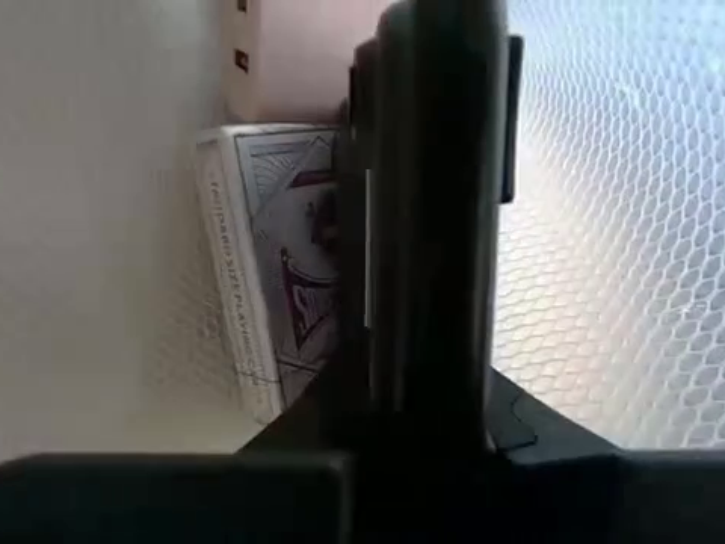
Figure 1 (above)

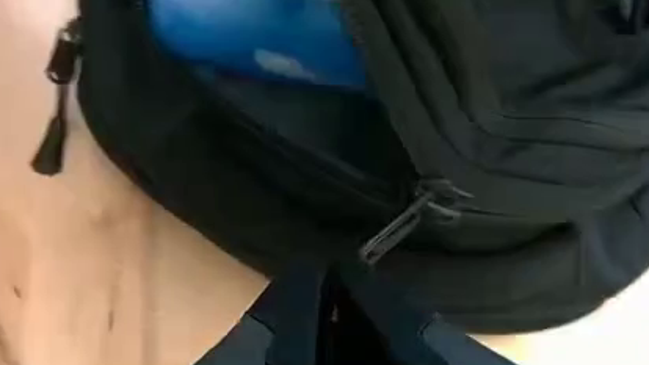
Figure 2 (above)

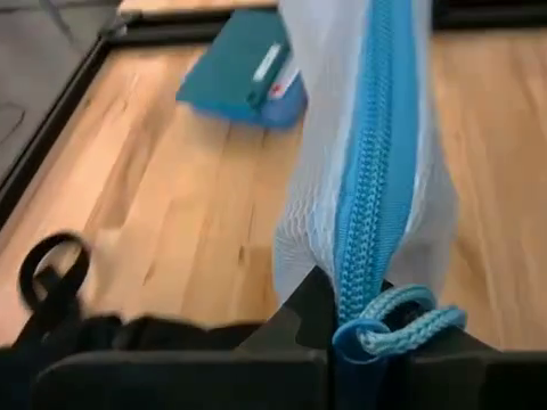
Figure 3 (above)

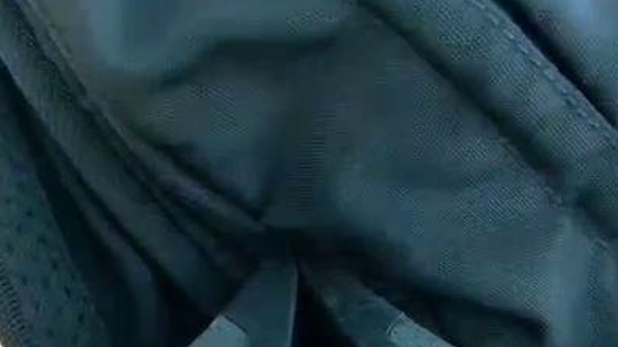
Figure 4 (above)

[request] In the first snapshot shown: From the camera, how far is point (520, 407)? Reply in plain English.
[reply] It's 69 mm away.
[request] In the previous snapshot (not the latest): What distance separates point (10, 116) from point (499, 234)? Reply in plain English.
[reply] The distance is about 2599 mm.
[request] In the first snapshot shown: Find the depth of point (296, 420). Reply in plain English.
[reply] About 66 mm from the camera.
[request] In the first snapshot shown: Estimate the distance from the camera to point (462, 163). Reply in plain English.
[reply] 52 mm.
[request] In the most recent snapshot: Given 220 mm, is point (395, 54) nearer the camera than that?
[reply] yep
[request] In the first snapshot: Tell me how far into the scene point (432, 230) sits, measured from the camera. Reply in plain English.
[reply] Looks like 53 mm.
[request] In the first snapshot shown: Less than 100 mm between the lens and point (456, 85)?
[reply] yep
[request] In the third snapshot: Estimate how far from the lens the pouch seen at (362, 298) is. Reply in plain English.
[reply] Around 77 mm.
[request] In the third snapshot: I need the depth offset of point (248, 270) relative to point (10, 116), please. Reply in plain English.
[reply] I'd say -1861 mm.
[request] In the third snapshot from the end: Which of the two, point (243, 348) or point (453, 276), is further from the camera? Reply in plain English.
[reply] Point (453, 276), I'd say.
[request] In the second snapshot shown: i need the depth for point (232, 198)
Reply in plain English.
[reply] Maybe 221 mm.
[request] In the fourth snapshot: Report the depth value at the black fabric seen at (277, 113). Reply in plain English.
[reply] Roughly 93 mm.
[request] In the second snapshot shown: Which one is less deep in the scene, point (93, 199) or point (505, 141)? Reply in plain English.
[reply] Going with point (505, 141).
